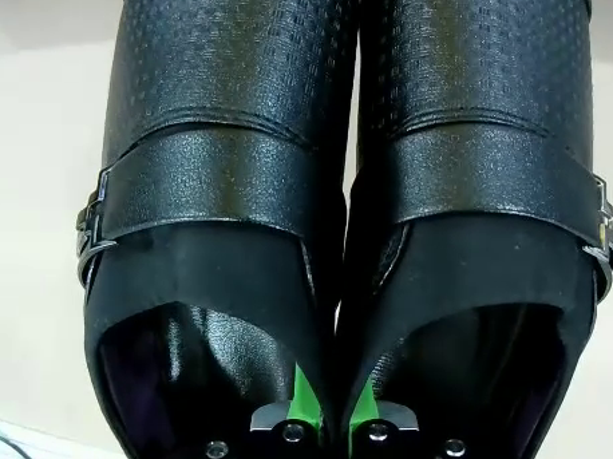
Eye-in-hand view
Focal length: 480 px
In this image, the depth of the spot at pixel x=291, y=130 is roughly 11.1 cm.
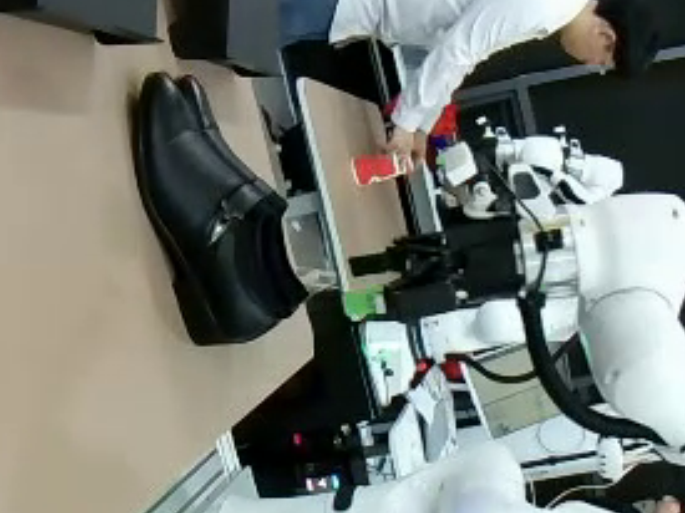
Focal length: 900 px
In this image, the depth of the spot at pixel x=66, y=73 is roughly 73.0 cm.
